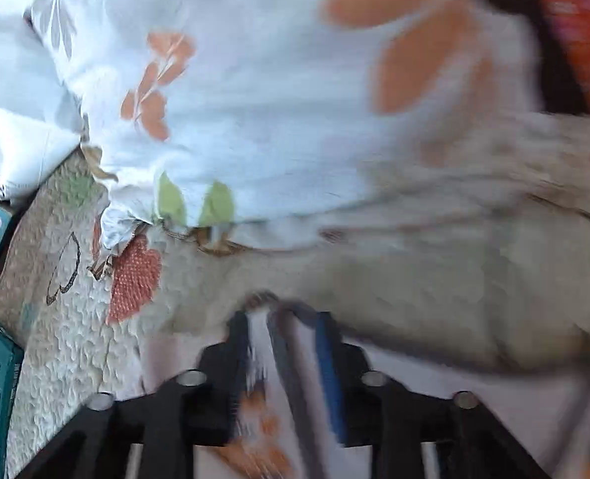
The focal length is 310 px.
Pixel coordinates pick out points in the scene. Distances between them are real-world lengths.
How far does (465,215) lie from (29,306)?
60.5cm

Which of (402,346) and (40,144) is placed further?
(40,144)

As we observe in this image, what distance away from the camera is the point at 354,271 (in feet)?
0.574

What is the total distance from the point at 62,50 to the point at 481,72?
313 millimetres

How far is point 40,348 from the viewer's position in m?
0.303

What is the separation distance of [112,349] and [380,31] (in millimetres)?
321

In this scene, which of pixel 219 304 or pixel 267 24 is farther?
pixel 219 304

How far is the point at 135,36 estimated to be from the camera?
13.4 centimetres

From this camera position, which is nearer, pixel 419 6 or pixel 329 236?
pixel 419 6

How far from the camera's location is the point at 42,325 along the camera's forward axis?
0.325 meters

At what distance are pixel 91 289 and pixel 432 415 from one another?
1.197 ft

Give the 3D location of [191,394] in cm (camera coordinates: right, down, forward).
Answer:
(-2.7, 4.1, 7.0)

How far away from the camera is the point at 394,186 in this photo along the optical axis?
16.1 centimetres

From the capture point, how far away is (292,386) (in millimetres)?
161

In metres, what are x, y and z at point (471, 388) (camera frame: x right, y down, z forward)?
(0.085, 0.070, 0.115)

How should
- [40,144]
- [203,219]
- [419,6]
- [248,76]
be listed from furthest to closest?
[40,144] → [203,219] → [248,76] → [419,6]

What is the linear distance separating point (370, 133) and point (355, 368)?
4.07 inches

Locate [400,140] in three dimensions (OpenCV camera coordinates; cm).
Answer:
(5.1, -4.8, 13.7)

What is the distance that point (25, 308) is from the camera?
14.40 inches

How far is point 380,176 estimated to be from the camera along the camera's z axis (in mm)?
156

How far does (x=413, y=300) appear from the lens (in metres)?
0.152

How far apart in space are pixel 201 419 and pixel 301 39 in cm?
13.9

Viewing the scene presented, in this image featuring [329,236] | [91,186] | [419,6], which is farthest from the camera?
[91,186]
